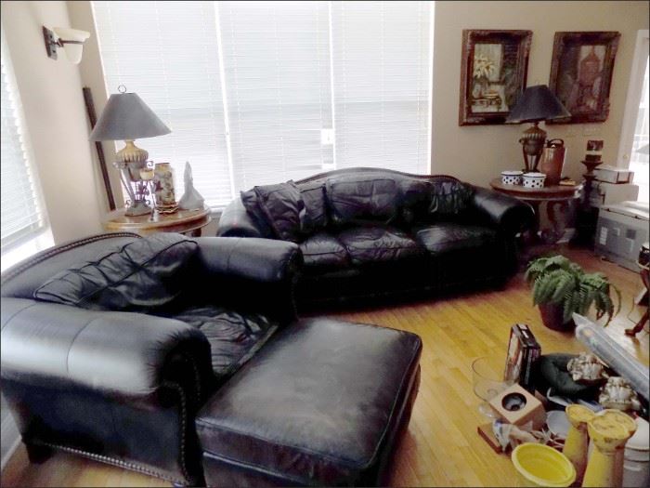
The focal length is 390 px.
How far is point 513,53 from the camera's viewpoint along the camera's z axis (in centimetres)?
250

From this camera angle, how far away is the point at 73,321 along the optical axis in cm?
69

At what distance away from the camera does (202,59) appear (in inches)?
88.6

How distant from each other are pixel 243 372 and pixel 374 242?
1202 mm

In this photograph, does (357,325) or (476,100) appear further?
(476,100)

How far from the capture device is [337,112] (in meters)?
2.57

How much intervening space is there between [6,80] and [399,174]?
7.58 ft

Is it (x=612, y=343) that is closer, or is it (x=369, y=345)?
(x=612, y=343)

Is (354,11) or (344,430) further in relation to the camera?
(354,11)

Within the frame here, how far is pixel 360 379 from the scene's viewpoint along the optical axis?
1.01 m

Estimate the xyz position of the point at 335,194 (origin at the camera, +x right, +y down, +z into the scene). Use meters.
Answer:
(0.07, -0.30, 2.44)

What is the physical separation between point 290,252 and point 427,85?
1777 mm

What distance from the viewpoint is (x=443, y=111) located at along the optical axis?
8.56 feet

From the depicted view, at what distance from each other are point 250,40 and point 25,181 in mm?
2075

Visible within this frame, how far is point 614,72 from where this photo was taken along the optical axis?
896mm

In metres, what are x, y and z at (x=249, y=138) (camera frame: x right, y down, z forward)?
(-0.48, -0.66, 2.48)

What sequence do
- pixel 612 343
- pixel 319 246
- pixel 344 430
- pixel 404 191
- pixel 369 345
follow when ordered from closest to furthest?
pixel 612 343, pixel 344 430, pixel 369 345, pixel 319 246, pixel 404 191

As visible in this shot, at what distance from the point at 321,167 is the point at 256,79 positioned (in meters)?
0.67

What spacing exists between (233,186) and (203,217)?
546 millimetres

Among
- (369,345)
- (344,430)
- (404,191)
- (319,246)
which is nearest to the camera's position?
(344,430)

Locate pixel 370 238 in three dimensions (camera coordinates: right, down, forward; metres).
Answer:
(0.25, -0.03, 2.17)

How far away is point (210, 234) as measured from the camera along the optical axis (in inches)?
102

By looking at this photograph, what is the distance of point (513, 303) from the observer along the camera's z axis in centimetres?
214
